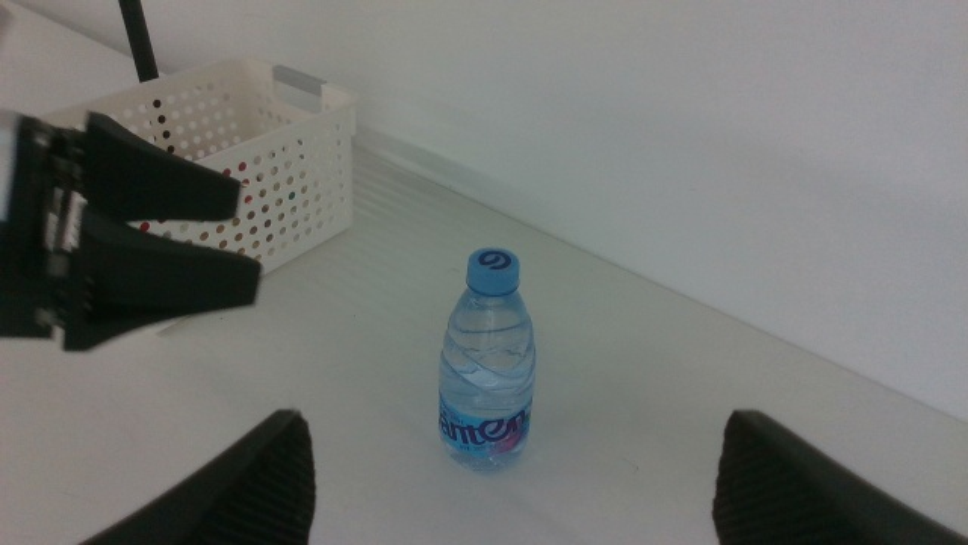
Projected onto the approach axis, the distance from the fingertips to the bottle comes to 27 centimetres.
